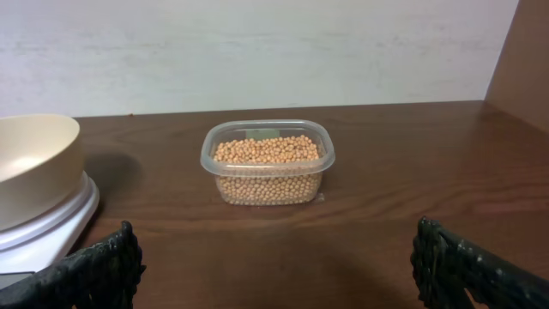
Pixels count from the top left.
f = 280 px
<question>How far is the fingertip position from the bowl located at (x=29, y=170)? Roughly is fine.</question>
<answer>approximately 26 cm</answer>
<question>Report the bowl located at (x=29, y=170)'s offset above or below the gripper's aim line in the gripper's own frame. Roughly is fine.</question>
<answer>4 cm down</answer>
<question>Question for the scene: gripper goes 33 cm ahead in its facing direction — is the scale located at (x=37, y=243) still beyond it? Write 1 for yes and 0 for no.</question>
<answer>0</answer>
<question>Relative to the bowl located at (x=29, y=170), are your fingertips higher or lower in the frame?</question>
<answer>lower</answer>
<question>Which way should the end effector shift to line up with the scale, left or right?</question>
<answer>left</answer>
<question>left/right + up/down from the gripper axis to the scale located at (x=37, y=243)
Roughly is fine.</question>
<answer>24 cm left and 13 cm down</answer>
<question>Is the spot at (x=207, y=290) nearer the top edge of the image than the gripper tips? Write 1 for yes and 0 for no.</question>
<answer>0</answer>
